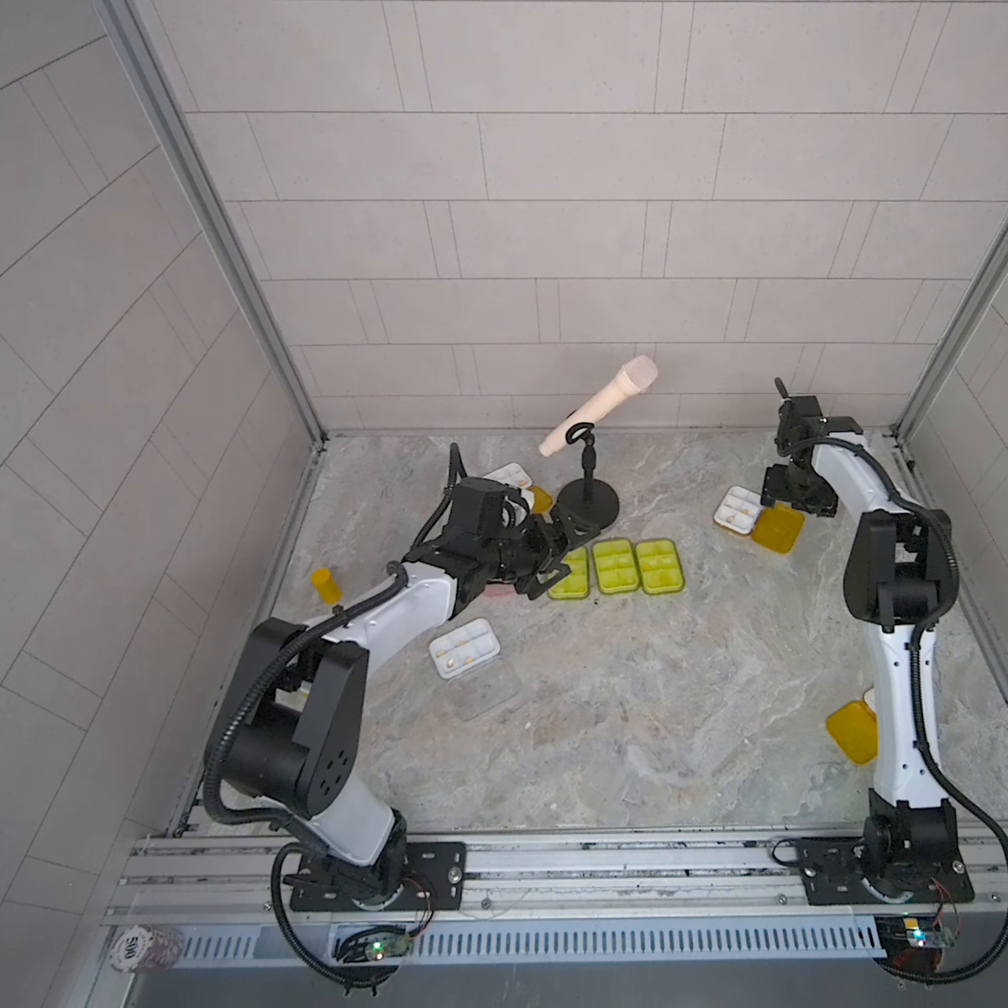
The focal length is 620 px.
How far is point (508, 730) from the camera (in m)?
0.856
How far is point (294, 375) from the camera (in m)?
1.137
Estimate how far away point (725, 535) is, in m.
1.068
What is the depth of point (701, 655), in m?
0.932
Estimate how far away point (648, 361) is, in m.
0.880
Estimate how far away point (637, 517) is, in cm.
109.8
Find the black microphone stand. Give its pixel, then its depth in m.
(598, 501), 1.113 m
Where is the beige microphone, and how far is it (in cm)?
(636, 374), 86.5 cm
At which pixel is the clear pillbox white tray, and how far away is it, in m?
(454, 651), 0.913 m
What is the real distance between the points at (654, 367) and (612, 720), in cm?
50.1
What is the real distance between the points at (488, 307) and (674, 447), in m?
0.439
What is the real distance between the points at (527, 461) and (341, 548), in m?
0.363
